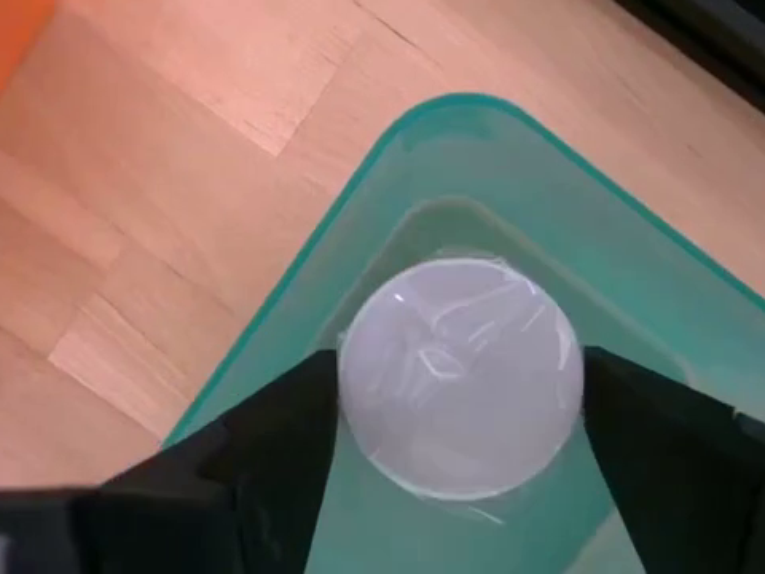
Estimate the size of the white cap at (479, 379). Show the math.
Real span: about 4.3 cm
Edges: (340, 379), (582, 379)
Apparent span = 582 - 340 = 242 px
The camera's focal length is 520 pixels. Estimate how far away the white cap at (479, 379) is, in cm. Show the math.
Depth = focal length * real span / apparent span = 520 * 4.3 / 242 = 9.2 cm
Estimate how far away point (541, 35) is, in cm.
16.4
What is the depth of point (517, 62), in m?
0.164
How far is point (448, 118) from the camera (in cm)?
16.4
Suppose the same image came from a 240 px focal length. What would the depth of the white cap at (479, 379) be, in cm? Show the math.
Depth = focal length * real span / apparent span = 240 * 4.3 / 242 = 4.3 cm
